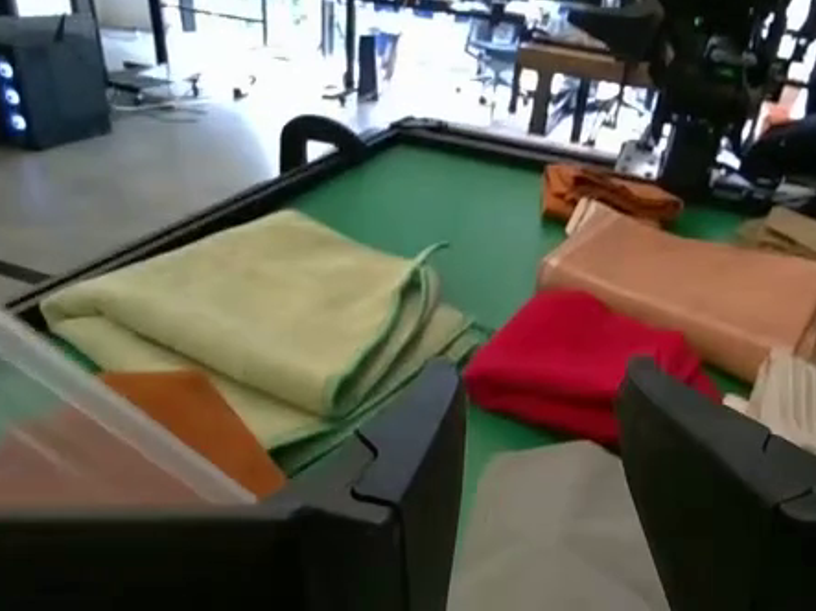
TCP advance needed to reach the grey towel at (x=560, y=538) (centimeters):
7
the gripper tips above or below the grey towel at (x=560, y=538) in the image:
above
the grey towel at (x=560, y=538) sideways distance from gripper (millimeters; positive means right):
18
